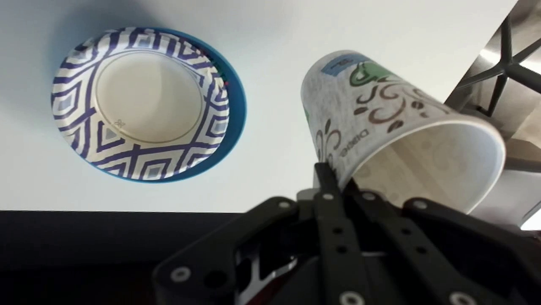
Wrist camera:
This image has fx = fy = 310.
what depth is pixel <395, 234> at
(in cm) It's roughly 9.6 cm from the lens.
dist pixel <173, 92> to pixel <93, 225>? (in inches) roughly 22.4 in
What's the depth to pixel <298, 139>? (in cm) Approximately 46.5 cm.
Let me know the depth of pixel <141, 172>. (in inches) It's 12.5 in away.
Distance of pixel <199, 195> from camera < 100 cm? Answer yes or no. Yes
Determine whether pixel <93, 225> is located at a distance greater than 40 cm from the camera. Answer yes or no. Yes
